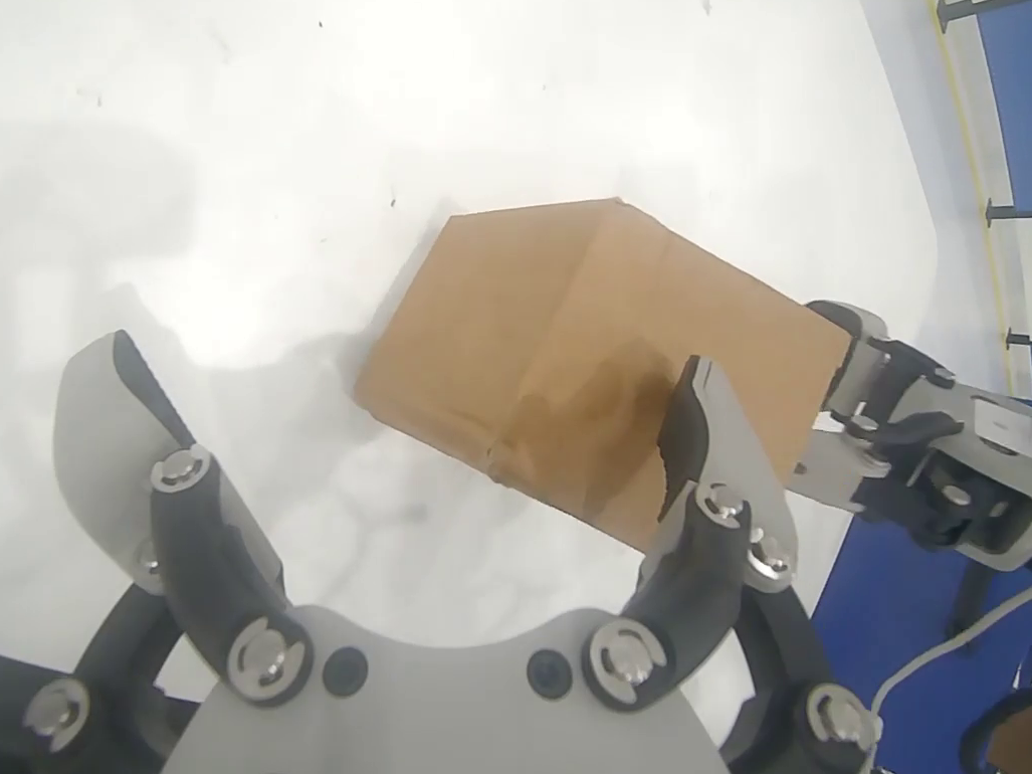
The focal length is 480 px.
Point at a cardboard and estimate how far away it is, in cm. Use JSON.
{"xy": [534, 352], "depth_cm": 11.6}
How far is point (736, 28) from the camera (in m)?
0.28
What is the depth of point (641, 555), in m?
0.29
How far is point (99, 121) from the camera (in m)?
0.14
